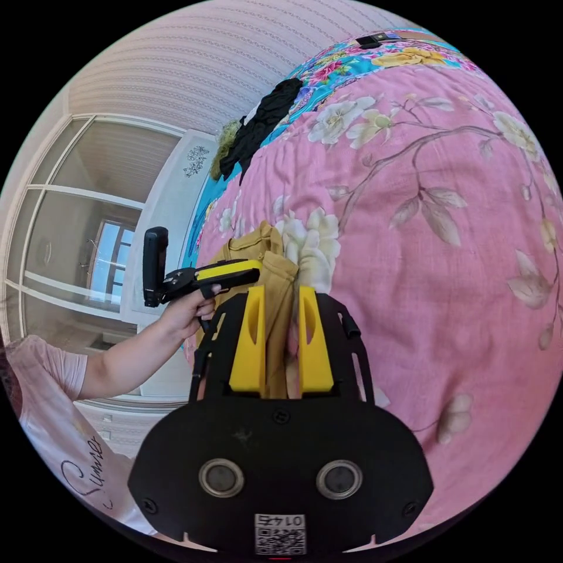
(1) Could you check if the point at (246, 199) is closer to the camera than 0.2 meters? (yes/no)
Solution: No.
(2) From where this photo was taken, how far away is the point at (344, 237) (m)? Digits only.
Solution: 0.146
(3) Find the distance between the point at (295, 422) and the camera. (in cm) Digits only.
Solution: 4.2
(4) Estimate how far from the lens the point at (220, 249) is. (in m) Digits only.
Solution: 0.400
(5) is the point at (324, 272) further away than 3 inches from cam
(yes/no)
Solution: Yes.
